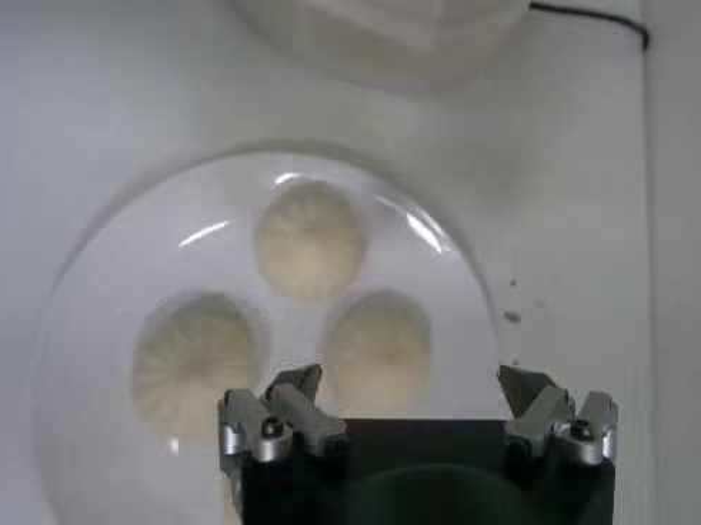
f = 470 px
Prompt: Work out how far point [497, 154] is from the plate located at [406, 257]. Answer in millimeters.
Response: Approx. 144 millimeters

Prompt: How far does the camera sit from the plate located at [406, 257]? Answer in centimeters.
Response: Approx. 37.4 centimeters

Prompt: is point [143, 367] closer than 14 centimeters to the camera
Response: No

